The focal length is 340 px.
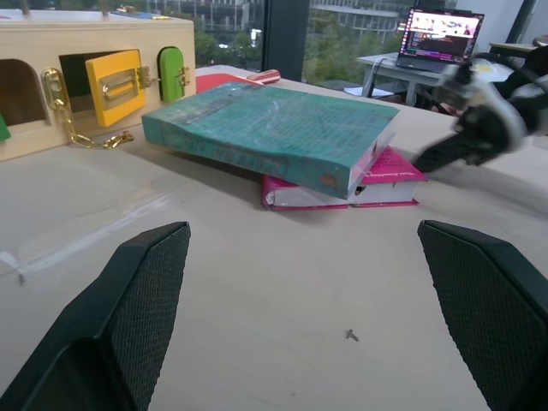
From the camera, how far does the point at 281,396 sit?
15.9 centimetres

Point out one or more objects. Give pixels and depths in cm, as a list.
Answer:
- teal book (274,128): 34.6 cm

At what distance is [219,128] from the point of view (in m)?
0.349

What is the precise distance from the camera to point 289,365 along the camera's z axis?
0.569 feet

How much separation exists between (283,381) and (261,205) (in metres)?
0.169

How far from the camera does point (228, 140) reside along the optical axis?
0.322 meters

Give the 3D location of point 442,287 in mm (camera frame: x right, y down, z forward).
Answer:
(45, 22, 91)

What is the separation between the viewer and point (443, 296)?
9.0 cm

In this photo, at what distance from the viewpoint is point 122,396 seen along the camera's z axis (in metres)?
0.061

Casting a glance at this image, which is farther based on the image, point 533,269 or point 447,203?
point 447,203

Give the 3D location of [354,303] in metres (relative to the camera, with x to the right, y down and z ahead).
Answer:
(0.050, 0.061, 0.213)

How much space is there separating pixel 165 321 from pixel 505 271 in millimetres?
75

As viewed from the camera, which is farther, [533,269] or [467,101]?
[467,101]

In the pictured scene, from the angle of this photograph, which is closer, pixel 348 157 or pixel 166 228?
pixel 166 228

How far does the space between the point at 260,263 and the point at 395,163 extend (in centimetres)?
18.8

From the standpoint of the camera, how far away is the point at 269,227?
11.06 inches

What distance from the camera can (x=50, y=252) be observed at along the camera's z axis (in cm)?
23.1

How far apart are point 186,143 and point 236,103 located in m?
0.105
